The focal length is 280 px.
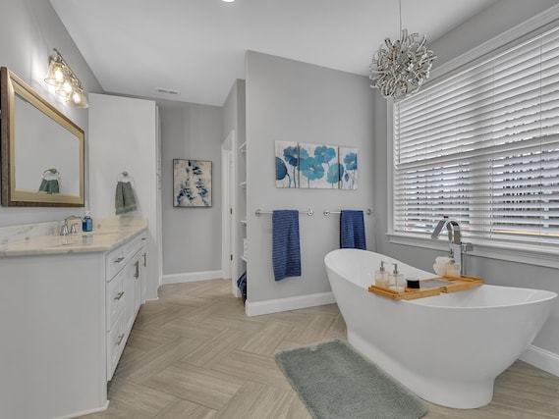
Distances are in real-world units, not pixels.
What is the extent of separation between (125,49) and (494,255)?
3.72m

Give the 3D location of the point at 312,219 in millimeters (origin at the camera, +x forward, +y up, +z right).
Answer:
(2995, -108, 369)

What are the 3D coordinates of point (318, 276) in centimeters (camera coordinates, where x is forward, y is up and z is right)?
(302, -74, 44)

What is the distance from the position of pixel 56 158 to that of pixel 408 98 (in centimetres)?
327

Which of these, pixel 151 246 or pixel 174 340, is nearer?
pixel 174 340

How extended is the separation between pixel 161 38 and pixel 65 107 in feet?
3.42

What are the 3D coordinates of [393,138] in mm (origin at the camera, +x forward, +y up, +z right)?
(2988, 778, 1259)

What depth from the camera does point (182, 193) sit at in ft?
13.3

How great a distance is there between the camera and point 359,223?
3095 millimetres

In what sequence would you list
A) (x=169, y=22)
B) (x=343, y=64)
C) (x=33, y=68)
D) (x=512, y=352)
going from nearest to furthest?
(x=512, y=352)
(x=33, y=68)
(x=169, y=22)
(x=343, y=64)

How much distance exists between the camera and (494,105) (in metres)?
2.03

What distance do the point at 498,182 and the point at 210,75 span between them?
9.98 feet

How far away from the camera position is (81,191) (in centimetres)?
280

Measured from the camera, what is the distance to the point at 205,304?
10.2 feet

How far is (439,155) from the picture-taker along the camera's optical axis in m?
2.48

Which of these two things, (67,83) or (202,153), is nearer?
(67,83)

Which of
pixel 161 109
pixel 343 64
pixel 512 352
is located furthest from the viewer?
pixel 161 109

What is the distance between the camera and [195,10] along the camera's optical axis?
2.17 metres

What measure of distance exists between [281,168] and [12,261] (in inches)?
81.4

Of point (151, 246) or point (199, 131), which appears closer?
point (151, 246)

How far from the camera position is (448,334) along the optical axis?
1316 millimetres

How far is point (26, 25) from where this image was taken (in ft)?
6.08

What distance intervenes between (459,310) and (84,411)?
197 cm
